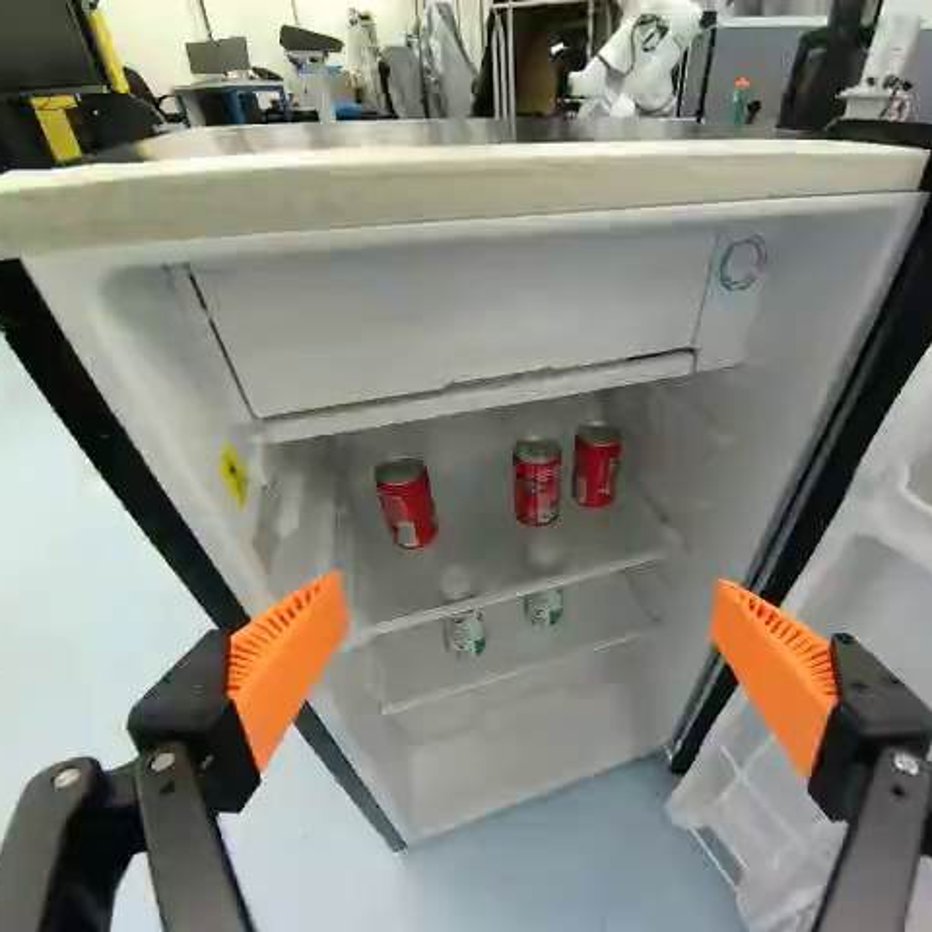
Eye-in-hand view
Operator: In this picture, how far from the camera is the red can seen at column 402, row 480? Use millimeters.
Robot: Estimated at 497 mm.
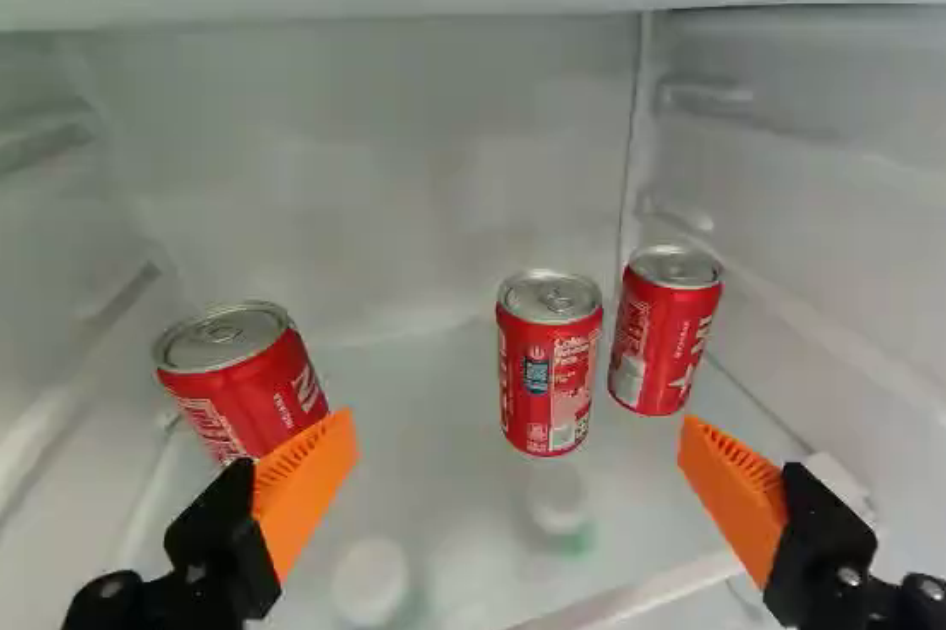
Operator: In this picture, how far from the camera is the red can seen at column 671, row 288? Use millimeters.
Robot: Estimated at 224 mm.
